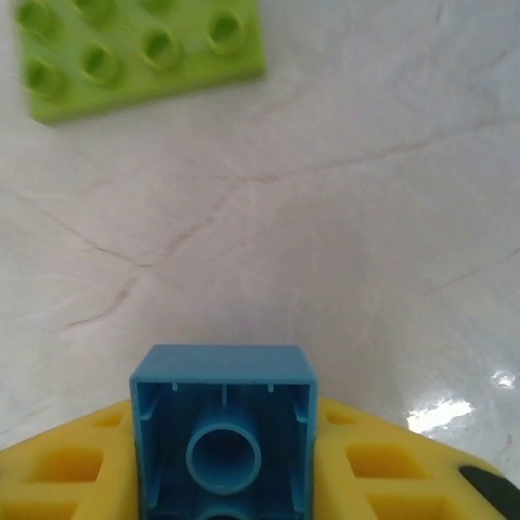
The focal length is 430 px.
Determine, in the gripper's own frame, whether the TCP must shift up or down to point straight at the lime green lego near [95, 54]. Up
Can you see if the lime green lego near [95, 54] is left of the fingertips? Yes
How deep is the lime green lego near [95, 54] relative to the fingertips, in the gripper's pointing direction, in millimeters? 52 mm
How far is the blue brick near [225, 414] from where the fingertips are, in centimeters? 2.1 cm
